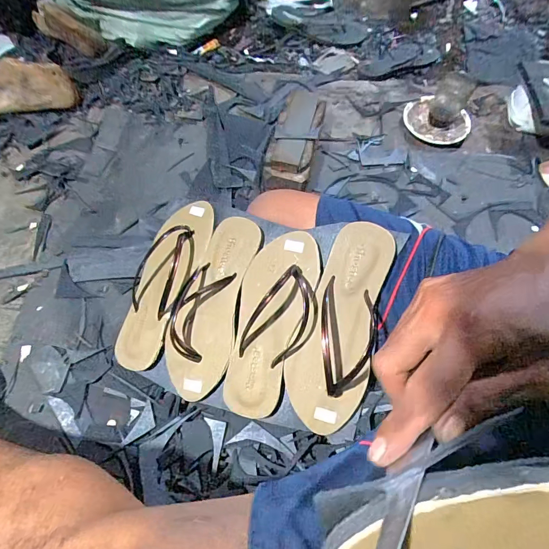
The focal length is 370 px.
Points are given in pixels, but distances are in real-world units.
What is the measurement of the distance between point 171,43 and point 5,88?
36.8 cm

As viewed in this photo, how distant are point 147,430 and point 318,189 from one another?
0.482 metres

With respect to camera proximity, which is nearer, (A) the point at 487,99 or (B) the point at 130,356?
(B) the point at 130,356

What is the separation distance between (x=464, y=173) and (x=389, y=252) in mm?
382

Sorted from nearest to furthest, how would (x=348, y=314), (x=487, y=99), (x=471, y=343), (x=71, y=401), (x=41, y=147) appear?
(x=471, y=343)
(x=348, y=314)
(x=71, y=401)
(x=41, y=147)
(x=487, y=99)

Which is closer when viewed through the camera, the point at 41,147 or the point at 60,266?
the point at 60,266

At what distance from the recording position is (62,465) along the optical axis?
32.0cm

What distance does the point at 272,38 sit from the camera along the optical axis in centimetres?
94.0

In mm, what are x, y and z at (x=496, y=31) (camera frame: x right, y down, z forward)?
(634, -696, 1047)

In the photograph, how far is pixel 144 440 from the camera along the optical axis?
18.52 inches

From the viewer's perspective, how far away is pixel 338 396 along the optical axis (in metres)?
0.426

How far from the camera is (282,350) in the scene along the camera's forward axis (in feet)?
1.490

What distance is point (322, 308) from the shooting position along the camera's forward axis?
451 millimetres

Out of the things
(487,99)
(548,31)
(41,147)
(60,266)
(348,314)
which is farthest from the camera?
(548,31)

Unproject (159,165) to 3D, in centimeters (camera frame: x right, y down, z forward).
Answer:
(-22.2, -21.0, 70.8)

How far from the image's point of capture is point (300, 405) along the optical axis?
438 millimetres

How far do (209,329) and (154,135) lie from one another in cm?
45.9

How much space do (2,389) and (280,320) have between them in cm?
39.3

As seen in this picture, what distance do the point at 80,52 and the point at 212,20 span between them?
0.313 meters

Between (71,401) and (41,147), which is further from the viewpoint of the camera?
(41,147)

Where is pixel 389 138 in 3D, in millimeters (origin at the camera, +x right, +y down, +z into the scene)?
(236, -280, 753)

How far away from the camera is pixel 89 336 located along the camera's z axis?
21.22 inches

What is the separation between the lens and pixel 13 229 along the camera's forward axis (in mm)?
621
